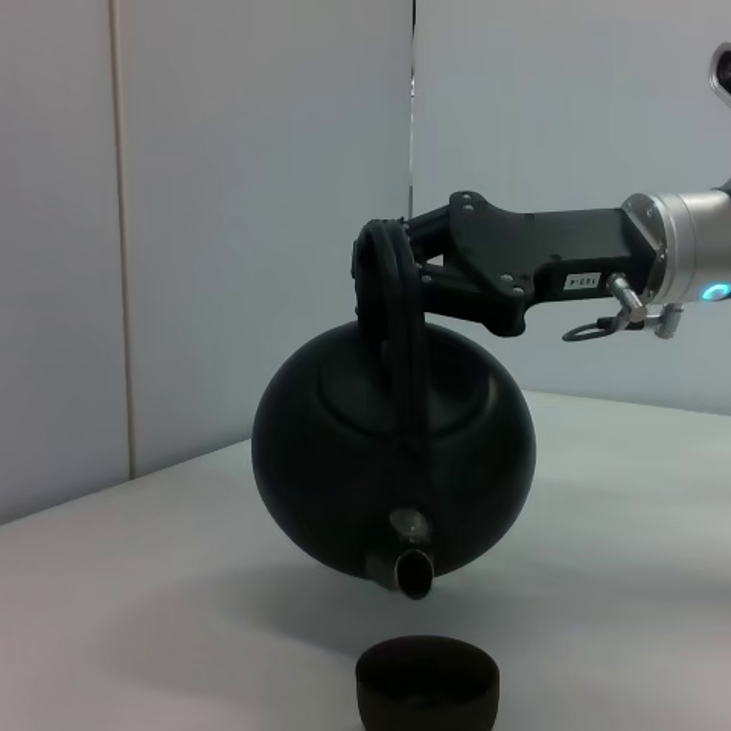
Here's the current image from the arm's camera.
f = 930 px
Looking at the picture, what's the actual width of the spout at pixel column 407, row 567?
1.5 cm
Quick one: depth of the spout at pixel column 407, row 567?
A. 59.9 cm
B. 34.1 cm
B
Range to the teacup at pixel column 427, row 681?
A. 74.7 cm
B. 160.1 cm
C. 34.9 cm
C
Report the depth value at the handle at pixel column 392, row 297.
A. 50.9 cm
B. 36.2 cm
B
From where this photo was taken, how far away is the teapot at pixel column 392, row 448?
A. 159.9 cm
B. 36.1 cm
C. 76.0 cm
B
